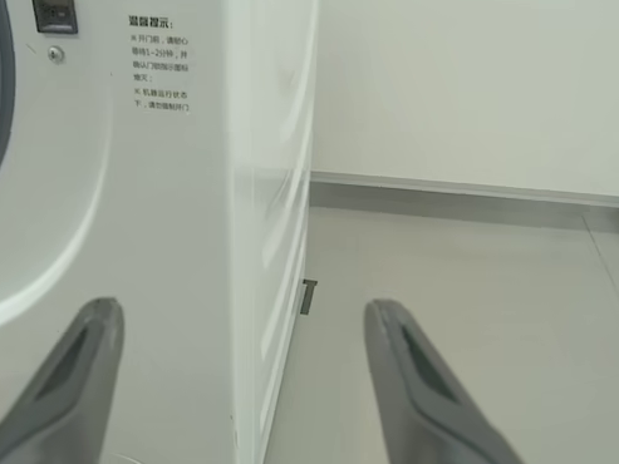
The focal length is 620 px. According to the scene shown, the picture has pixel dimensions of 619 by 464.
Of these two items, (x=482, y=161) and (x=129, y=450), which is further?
(x=482, y=161)

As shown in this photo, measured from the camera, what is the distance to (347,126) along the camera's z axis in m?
1.097

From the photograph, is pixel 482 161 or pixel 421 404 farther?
pixel 482 161

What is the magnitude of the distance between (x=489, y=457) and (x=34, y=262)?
0.379 meters

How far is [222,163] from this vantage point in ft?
1.097

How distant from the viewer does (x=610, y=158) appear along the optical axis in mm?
1077

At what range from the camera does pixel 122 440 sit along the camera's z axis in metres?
0.456

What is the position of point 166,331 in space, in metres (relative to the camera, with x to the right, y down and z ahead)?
(-0.096, 0.065, 0.395)

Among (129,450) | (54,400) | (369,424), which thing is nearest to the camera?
(54,400)

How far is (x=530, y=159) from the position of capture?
109.1 centimetres

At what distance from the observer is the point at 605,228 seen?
119.2cm

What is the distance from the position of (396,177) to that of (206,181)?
81.9 centimetres

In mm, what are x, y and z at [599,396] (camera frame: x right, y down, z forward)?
(352, 204, 788)

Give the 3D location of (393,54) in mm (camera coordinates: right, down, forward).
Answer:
(123, -277, 1032)

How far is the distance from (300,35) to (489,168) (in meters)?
0.601

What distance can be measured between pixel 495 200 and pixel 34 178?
1.059m

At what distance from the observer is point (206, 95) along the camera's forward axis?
317 millimetres

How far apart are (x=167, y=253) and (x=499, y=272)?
0.780 m

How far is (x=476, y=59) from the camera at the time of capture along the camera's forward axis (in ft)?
3.361

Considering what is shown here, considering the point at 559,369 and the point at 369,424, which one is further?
the point at 559,369

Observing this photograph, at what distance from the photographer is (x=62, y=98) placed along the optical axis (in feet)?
1.122

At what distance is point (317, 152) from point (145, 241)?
0.784 metres

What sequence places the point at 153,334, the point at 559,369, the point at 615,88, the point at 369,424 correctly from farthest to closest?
1. the point at 615,88
2. the point at 559,369
3. the point at 369,424
4. the point at 153,334
